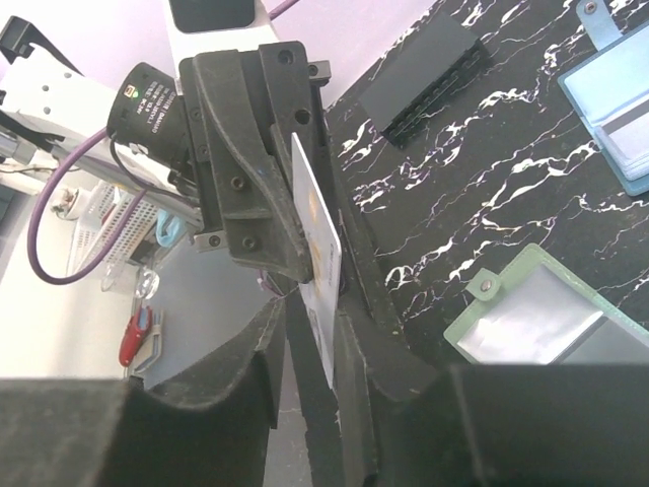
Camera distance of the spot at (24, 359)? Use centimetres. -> ~169.7 centimetres
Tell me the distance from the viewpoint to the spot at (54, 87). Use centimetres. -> ~36.7 centimetres
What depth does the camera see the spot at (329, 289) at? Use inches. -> ~5.4 inches
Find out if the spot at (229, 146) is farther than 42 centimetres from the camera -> no
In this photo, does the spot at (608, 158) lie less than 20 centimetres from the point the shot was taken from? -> no
